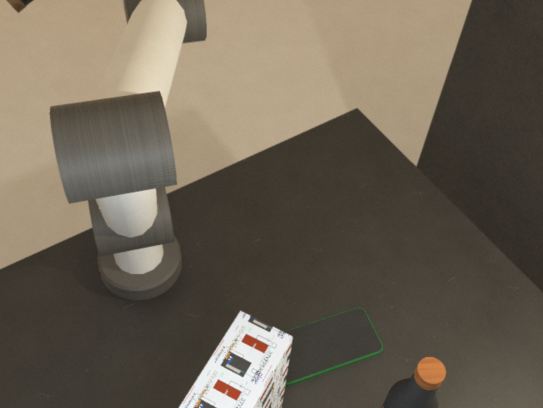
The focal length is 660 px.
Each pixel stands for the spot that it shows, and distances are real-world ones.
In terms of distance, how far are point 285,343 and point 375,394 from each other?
341 mm

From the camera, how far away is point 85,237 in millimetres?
1050

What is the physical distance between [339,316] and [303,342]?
0.225 feet

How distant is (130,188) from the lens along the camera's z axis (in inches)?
24.62

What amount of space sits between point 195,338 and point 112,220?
0.243 meters

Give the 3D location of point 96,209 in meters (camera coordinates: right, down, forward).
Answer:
(-0.228, 0.007, 0.868)

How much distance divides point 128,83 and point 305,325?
462 millimetres

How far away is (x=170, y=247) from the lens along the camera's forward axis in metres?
1.004

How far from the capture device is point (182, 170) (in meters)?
1.964

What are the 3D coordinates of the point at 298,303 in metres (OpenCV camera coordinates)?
(0.041, 0.150, 0.994)

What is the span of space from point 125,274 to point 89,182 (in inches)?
15.41

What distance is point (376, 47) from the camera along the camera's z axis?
2.360 meters

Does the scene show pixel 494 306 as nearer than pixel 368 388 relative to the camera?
No

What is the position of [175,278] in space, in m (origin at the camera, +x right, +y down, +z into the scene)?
(-0.145, 0.113, 0.999)

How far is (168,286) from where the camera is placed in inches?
39.01

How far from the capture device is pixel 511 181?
1361 mm

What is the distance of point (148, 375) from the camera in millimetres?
915

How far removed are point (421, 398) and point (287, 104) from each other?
1543 millimetres

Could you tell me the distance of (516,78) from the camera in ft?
4.042
